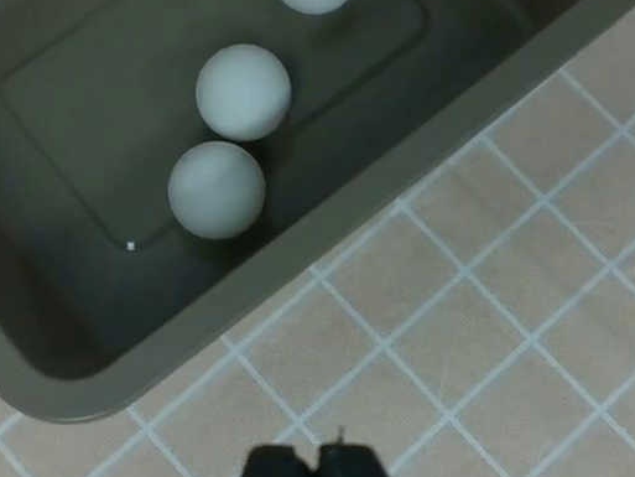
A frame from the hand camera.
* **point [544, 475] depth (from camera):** 45.4 centimeters
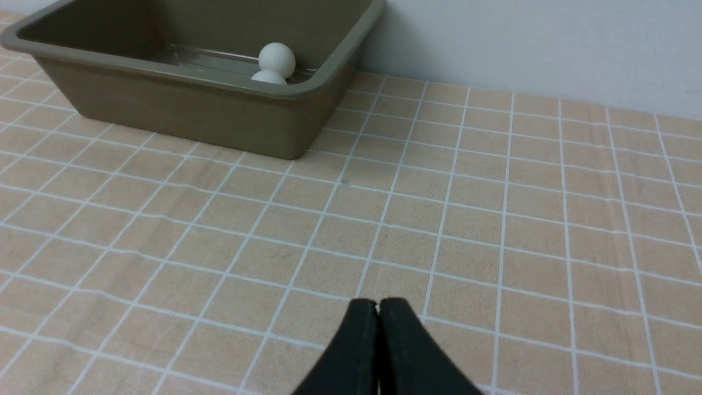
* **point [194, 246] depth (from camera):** 37.9 centimeters
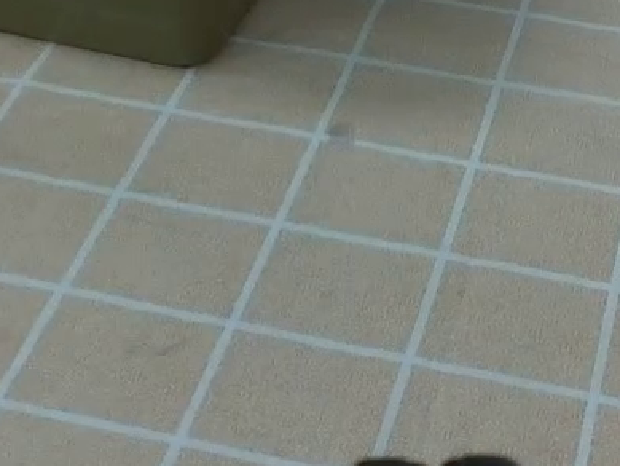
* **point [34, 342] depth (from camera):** 37.9 centimeters
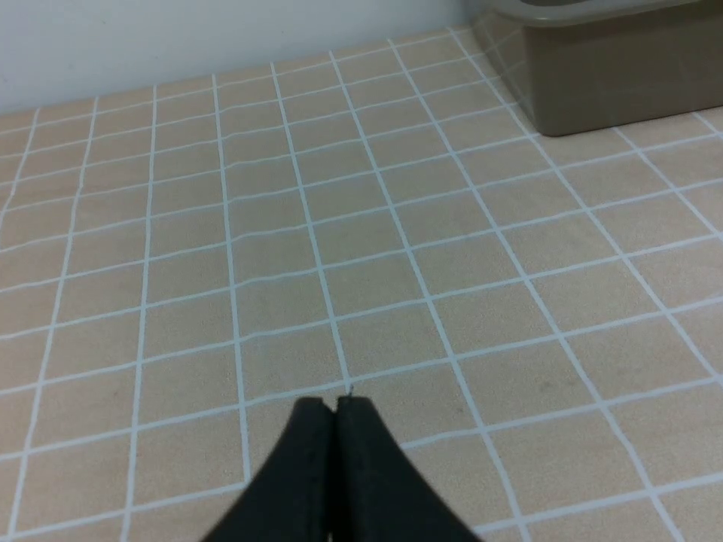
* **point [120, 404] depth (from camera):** 30.4 centimeters
